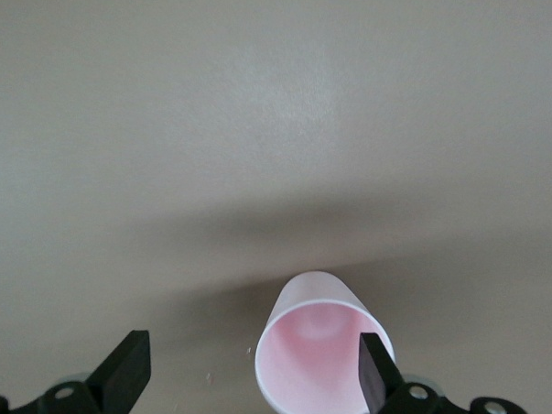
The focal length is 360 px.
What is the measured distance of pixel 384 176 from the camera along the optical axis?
26.2 cm

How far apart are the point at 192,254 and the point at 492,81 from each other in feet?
0.83

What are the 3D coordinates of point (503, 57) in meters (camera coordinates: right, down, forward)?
(0.162, -0.107, 0.250)

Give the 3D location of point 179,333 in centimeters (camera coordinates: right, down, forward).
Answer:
(-7.6, 10.1, 28.1)

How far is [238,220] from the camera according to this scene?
268mm

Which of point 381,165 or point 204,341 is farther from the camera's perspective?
point 204,341

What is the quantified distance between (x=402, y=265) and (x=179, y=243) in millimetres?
171

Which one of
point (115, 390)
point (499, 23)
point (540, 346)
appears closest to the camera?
point (115, 390)

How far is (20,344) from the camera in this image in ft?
0.94

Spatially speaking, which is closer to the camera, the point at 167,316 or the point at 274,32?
the point at 274,32

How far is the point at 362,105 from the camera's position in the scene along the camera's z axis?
0.839ft

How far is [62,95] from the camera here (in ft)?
0.85

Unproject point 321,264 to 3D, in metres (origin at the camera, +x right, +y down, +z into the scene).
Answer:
(0.035, 0.044, 0.272)

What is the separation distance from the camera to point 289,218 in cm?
26.8

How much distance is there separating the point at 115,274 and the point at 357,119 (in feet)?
0.72

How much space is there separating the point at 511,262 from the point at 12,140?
0.39 meters

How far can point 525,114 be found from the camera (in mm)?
255

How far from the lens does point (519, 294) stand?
10.74 inches

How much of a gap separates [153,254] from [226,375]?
0.11m

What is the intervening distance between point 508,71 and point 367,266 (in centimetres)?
17.4

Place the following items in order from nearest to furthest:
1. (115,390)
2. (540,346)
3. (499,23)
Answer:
(115,390), (499,23), (540,346)

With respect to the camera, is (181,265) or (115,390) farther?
(181,265)

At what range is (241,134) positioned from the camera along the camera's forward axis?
260 mm
